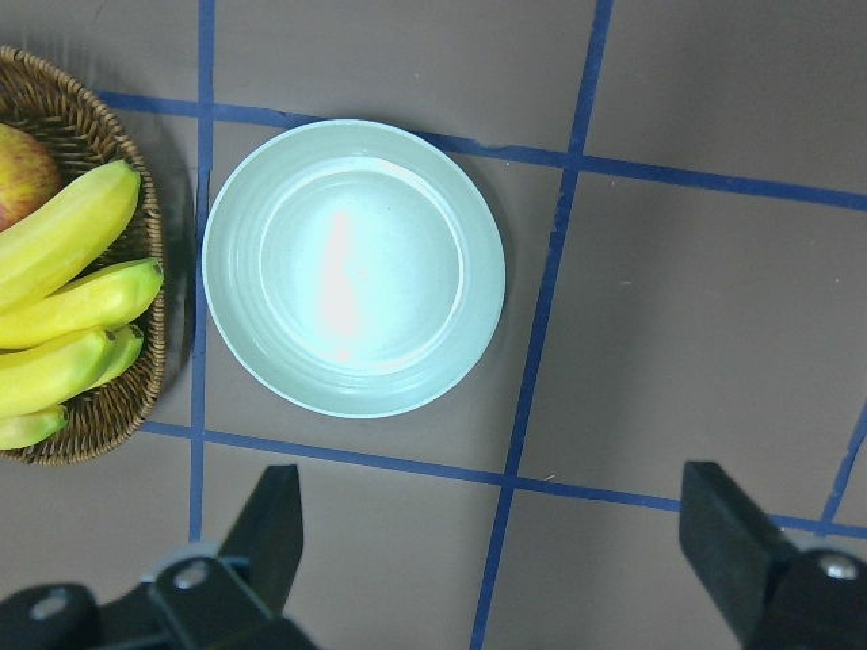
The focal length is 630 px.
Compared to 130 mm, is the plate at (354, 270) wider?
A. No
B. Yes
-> B
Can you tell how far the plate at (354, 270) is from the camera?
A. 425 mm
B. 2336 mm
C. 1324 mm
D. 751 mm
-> A
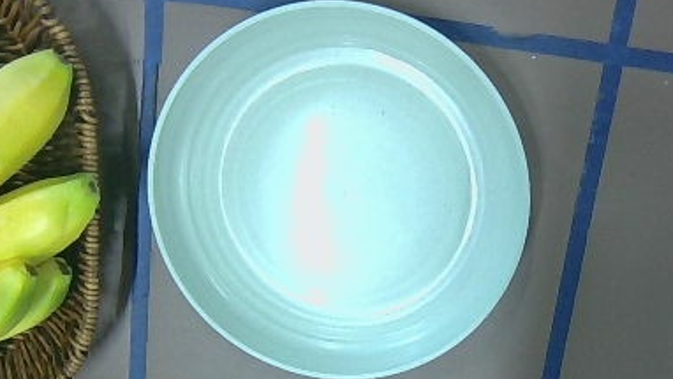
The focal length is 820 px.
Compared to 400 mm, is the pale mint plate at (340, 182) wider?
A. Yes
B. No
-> B
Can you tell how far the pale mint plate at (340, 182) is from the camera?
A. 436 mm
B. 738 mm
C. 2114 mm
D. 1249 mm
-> A
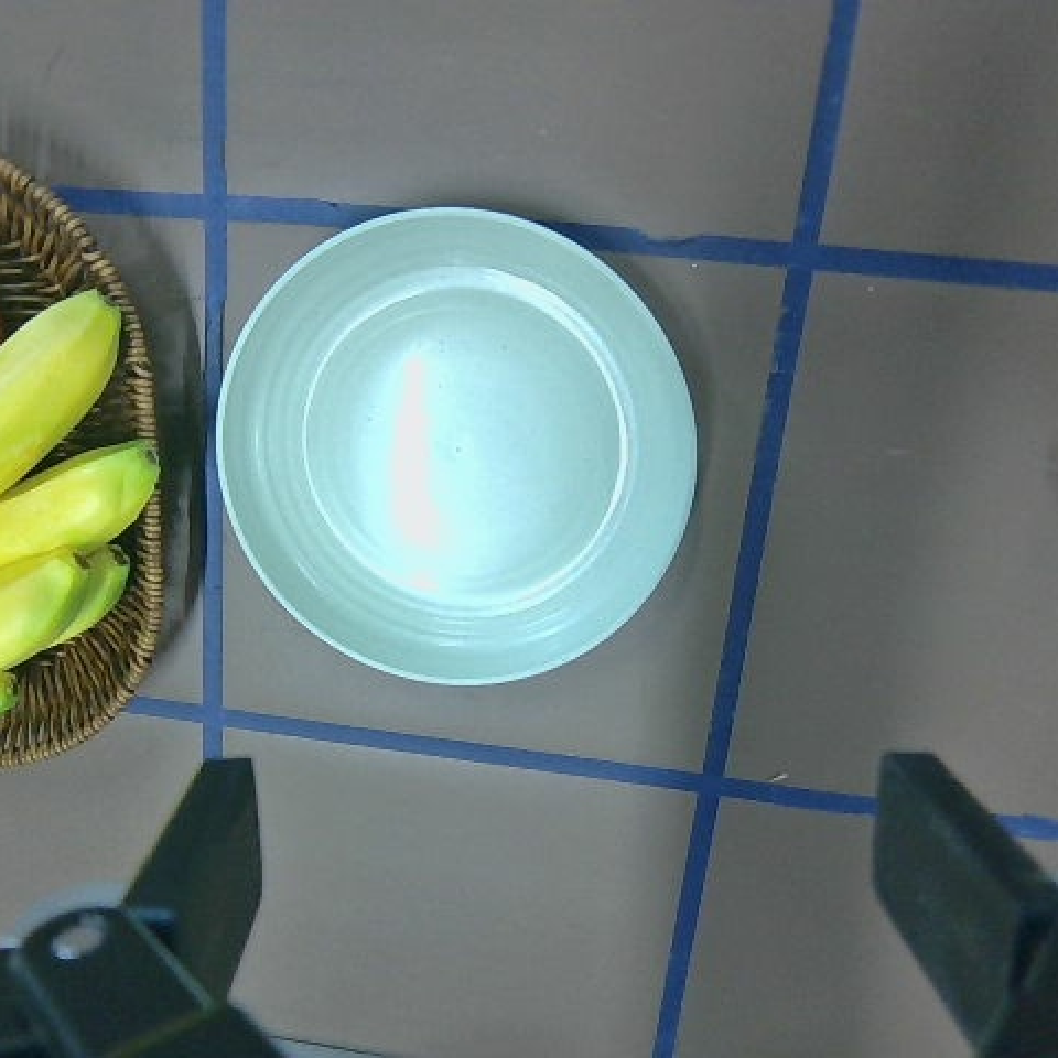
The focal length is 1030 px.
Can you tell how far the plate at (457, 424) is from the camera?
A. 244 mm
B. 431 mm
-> B
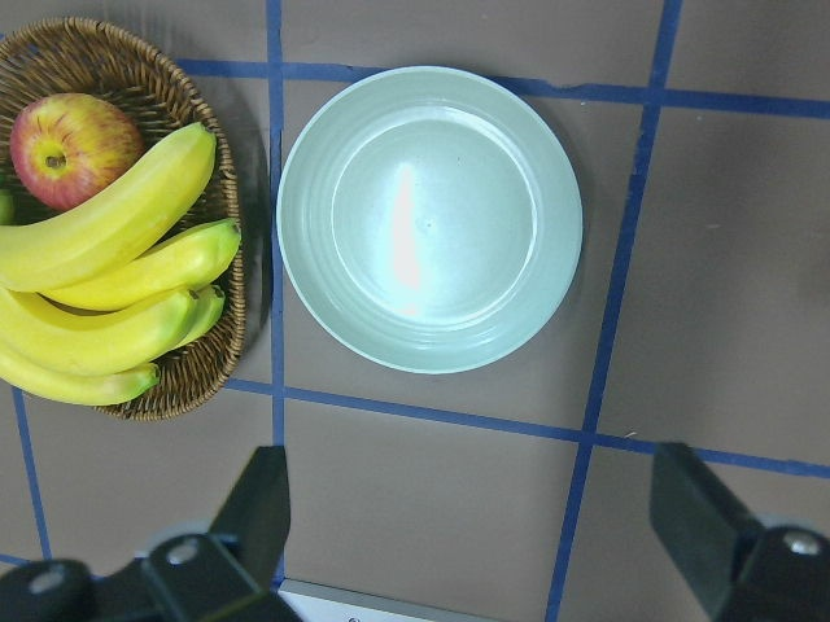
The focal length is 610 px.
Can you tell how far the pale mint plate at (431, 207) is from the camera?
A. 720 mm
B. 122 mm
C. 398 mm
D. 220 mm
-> C
